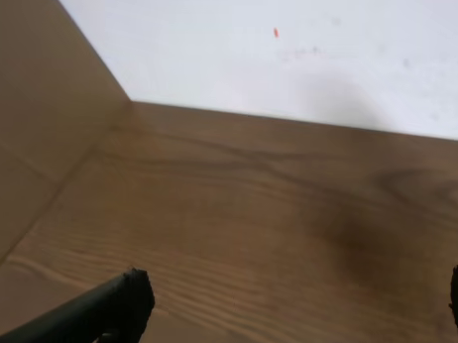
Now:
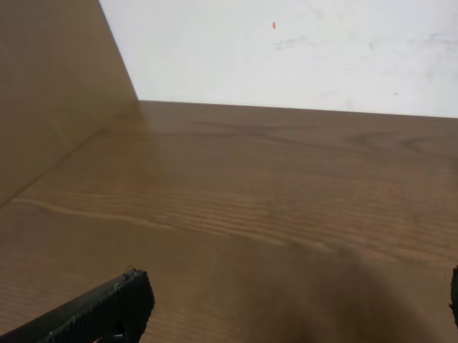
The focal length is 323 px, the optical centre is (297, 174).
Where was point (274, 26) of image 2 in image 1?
[276, 33]
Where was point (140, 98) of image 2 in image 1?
[132, 99]
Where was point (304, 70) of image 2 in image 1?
[318, 85]
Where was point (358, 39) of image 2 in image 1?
[389, 54]
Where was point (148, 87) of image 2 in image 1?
[137, 89]
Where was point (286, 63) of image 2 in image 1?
[295, 76]
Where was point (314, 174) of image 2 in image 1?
[325, 240]
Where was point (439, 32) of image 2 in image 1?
out of view
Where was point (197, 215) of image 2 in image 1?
[193, 297]
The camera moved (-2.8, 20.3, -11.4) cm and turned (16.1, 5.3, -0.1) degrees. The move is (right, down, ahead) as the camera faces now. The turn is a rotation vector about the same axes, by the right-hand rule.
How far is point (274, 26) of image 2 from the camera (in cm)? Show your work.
In image 1: (276, 33)
Lens distortion: small
With the camera's turn undone = (276, 33) rotated by (-16.1, -5.3, 0.1) degrees = (248, 131)
Disparity in y = 131 - 26 = 105 px
Pixels from centre = 131 - 174 = -43 px
Depth = (focal length × move down - pixels from centre × move ahead) / disparity = (323 × 20.3 - (-43) × (-11.4)) / 105 = (6556.9 - 490.2) / 105 = 6066.7 / 105 = 57.8 cm
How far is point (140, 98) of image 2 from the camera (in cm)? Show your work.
In image 1: (132, 99)
Lens distortion: small
With the camera's turn undone = (132, 99) rotated by (-16.1, -5.3, 0.1) degrees = (97, 189)
Disparity in y = 189 - 98 = 91 px
Pixels from centre = 189 - 174 = 15 px
Depth = (focal length × move down - pixels from centre × move ahead) / disparity = (323 × 20.3 - 15 × (-11.4)) / 91 = (6556.9 - (-171)) / 91 = 6727.9 / 91 = 73.9 cm
